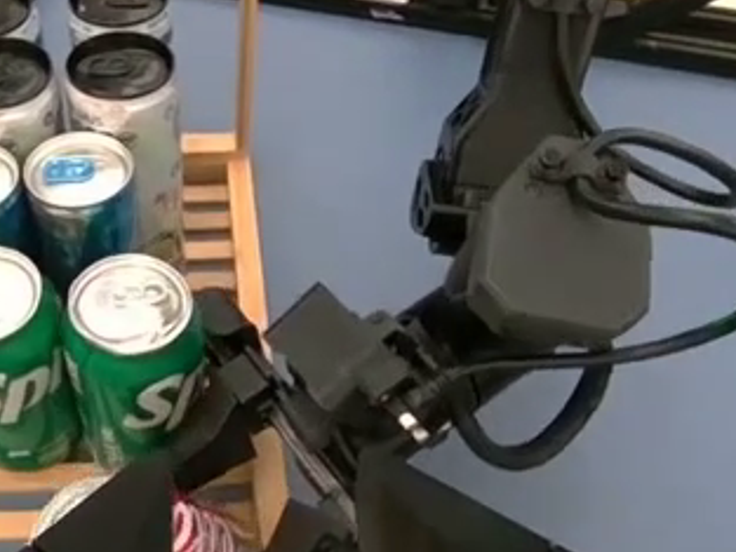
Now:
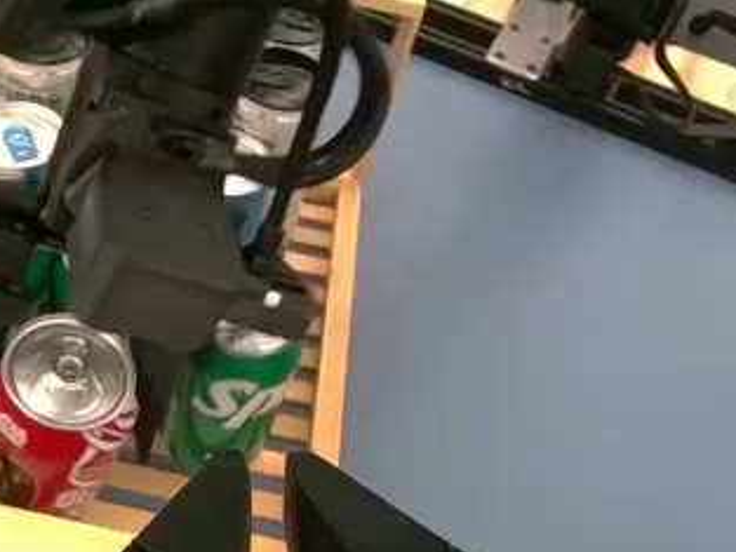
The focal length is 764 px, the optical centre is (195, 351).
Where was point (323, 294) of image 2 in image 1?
[232, 278]
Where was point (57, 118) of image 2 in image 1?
out of view
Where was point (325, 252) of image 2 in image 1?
[225, 233]
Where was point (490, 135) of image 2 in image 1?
[371, 70]
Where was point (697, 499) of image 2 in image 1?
[661, 395]
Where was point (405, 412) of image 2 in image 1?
hidden
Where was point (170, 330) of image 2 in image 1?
moved
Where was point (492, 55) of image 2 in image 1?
out of view
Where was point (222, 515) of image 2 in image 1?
on the gripper
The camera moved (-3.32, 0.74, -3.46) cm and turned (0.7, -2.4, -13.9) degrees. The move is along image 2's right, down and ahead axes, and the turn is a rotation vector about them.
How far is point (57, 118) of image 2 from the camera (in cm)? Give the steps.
Same point in image 1: out of view, so can't triangulate
Depth by eye ≈ 40.7 cm
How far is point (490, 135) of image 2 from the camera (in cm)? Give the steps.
Same point in image 1: (371, 70)
Lens distortion: small
With the camera's turn undone = (371, 70) rotated by (-0.7, 2.4, 13.9) degrees = (466, 132)
Shift in x = 466 - 490 = -24 px
Pixels from centre = 466 - 195 = 271 px
Depth = (focal length * move right - pixels from centre * move ahead) / shift = (764 * (-3.32) - 271 * (-3.46)) / (-24) = (-2536.48 - (-937.66)) / (-24) = -1598.82 / (-24) = 66.6 cm
